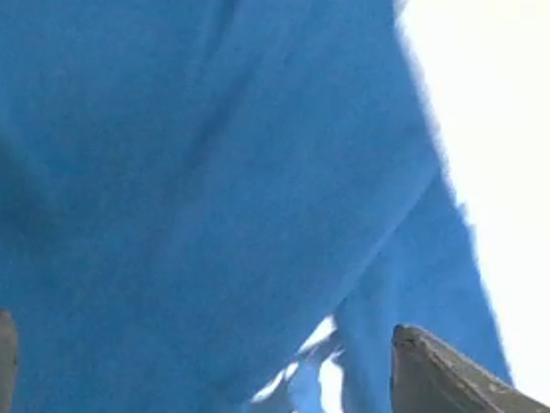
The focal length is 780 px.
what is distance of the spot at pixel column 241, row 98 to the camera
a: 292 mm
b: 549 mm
a
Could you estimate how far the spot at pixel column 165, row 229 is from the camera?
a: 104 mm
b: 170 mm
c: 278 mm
c
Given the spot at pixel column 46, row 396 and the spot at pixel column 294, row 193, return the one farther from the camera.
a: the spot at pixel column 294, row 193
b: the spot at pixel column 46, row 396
a
